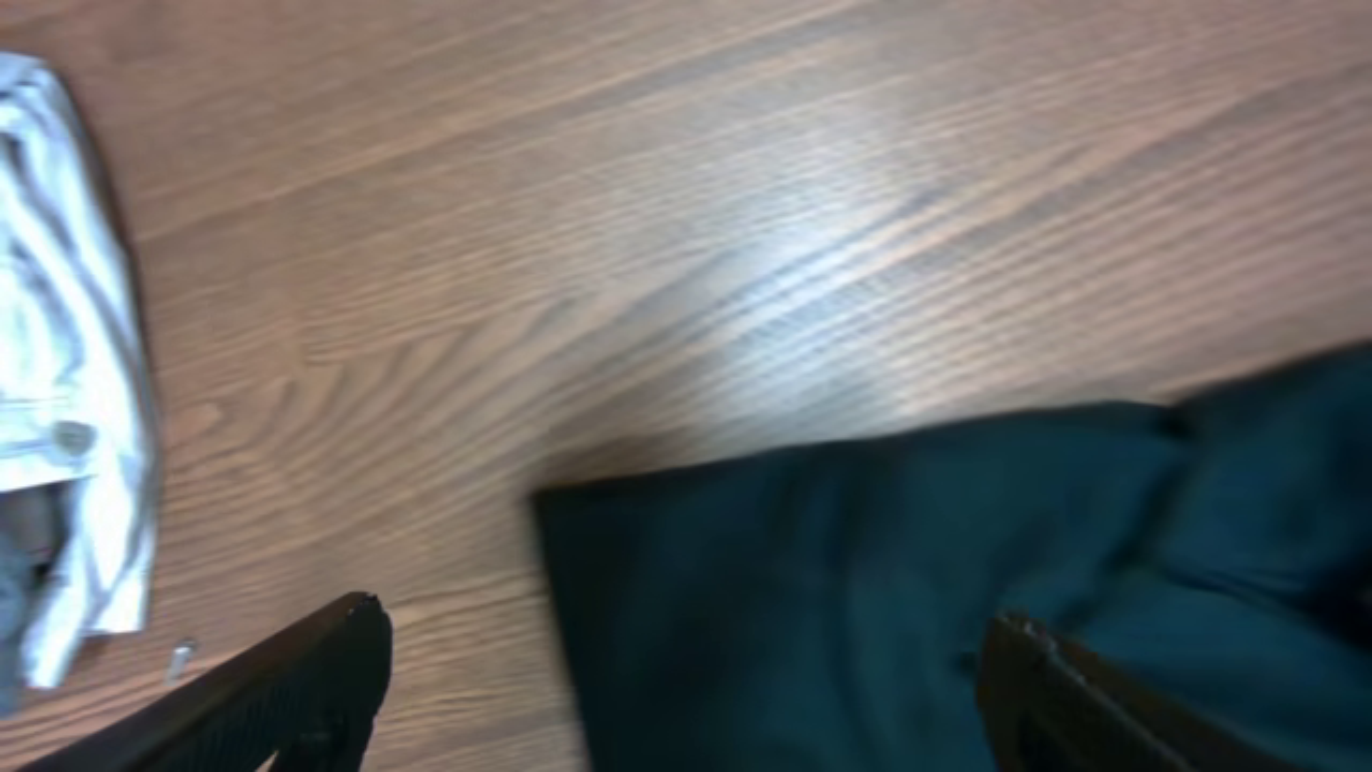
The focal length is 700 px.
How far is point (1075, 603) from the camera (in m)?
0.32
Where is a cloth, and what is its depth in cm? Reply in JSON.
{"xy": [78, 438], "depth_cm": 31.9}
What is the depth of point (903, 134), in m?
0.33
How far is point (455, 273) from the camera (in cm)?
33.9
